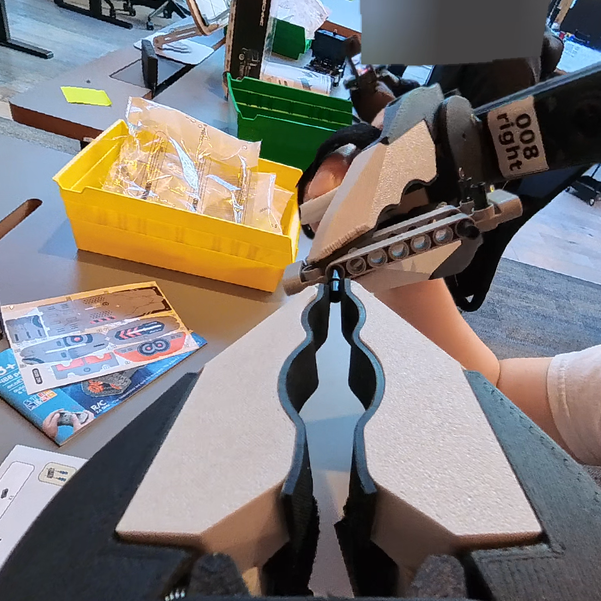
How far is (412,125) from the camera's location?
0.20 meters

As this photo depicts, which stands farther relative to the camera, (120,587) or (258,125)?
(258,125)

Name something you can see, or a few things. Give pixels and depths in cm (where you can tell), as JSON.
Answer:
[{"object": "grey worktop", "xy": [41, 257], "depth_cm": 58.4}, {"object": "small black pin", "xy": [333, 279]}, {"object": "green plastic bin", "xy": [291, 127], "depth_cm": 82.1}, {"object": "yellow plastic bin", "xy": [177, 241], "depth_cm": 58.5}, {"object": "sticker sheet", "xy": [98, 326], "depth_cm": 51.7}, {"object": "blue booklet", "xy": [81, 399], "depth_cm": 43.8}]

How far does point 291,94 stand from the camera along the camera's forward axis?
98.2cm

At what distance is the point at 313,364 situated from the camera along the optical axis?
10.4 cm

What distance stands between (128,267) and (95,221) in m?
0.07

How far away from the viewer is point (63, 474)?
0.38m

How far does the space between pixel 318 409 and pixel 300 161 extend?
551 millimetres

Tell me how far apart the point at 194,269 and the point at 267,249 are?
0.363 feet

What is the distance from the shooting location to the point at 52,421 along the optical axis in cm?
41.4

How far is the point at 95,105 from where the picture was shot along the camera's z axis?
36.10 inches

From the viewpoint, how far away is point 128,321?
531 mm

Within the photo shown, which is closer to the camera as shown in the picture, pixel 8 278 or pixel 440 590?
pixel 440 590

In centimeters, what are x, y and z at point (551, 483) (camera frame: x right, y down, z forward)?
(4.1, 3.0, 6.6)

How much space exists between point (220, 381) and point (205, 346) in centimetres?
44.7

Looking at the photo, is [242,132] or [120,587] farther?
[242,132]

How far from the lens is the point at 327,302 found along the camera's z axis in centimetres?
12.9

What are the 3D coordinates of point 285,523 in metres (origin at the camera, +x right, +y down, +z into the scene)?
(-0.002, 0.037, 0.070)
